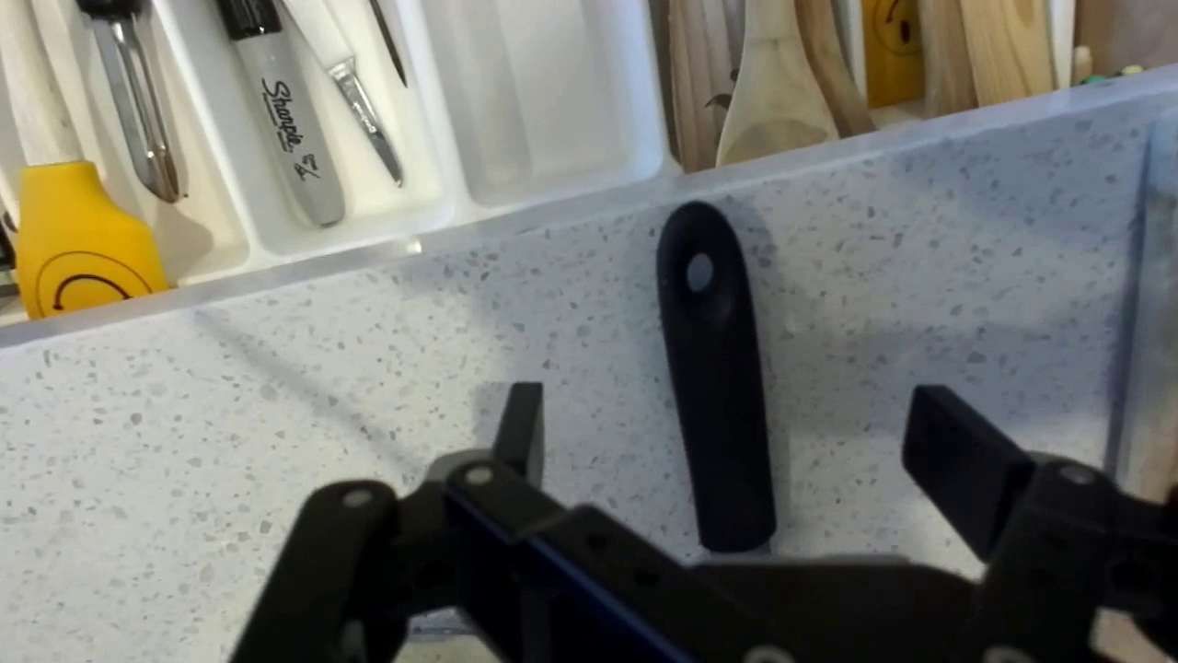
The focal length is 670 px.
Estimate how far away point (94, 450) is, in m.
0.21
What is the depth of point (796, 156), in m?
0.22
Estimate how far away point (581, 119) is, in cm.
33.5
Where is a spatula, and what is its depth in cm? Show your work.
Location: (721, 396)
Edge pixels: (671, 384), (761, 370)
Apparent size = sqrt((761 - 671)^2 + (384 - 370)^2) = 91 px
Actual size ≈ 2.7 cm
Depth = focal length * actual size / apparent size = 670 * 2.7 / 91 = 19.9 cm
